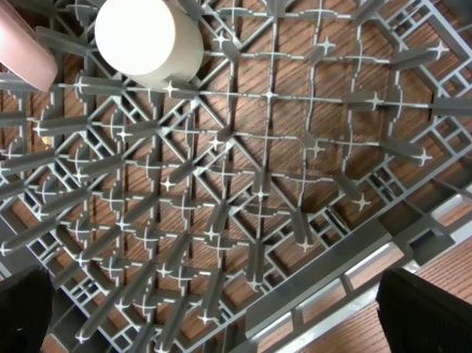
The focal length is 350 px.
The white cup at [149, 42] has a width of 56 mm.
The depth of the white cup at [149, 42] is 239 mm.
